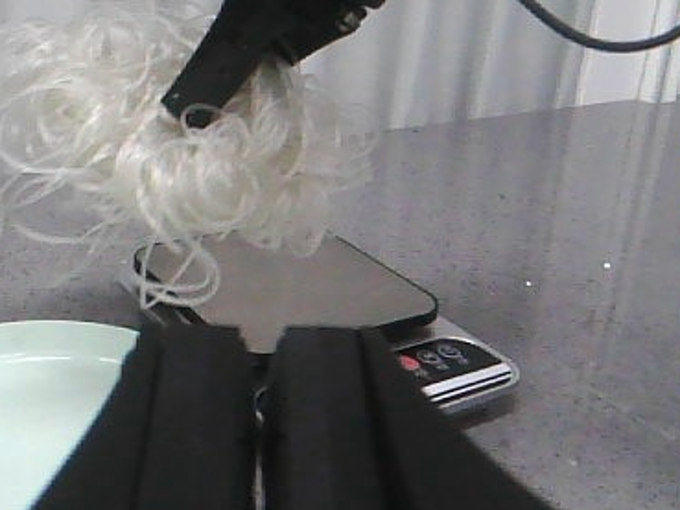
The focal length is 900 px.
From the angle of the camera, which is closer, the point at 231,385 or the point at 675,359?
the point at 231,385

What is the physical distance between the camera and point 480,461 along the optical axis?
8.7 centimetres

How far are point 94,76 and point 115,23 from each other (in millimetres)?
28

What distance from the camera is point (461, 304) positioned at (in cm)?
59.8

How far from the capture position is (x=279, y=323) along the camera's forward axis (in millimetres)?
468

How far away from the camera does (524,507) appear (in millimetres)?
79

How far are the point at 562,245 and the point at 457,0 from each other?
409 mm

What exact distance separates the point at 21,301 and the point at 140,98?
0.730 ft

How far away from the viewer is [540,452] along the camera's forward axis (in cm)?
45.3

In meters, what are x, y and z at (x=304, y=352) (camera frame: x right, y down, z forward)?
(-0.004, 0.012, 0.111)

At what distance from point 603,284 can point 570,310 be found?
6.0 cm

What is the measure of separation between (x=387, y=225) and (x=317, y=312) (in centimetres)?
24.6

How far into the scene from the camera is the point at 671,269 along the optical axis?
27.18 inches

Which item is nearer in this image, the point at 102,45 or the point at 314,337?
the point at 314,337

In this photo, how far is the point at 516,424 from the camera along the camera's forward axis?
1.552ft

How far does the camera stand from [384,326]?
1.580 feet

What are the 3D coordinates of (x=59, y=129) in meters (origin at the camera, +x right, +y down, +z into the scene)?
(-0.117, -0.052, 0.368)

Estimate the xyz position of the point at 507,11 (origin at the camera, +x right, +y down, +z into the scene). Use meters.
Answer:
(0.192, -0.279, 1.039)

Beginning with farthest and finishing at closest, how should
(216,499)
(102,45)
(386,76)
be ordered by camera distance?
1. (386,76)
2. (102,45)
3. (216,499)

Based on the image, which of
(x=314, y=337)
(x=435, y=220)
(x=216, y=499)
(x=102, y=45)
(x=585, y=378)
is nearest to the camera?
(x=216, y=499)

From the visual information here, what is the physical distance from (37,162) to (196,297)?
0.136 m

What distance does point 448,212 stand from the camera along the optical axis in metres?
0.760

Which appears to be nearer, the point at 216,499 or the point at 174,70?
the point at 216,499
